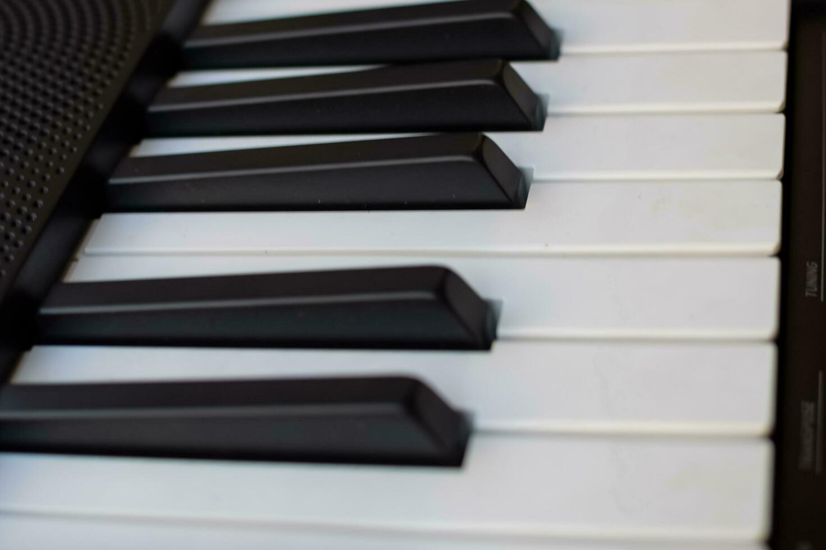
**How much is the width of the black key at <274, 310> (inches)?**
Around 0.5 in

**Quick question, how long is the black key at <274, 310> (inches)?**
Around 3.2 in

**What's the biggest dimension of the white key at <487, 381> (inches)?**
Around 5.0 in

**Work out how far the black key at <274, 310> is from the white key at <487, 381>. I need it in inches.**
Around 1.6 in

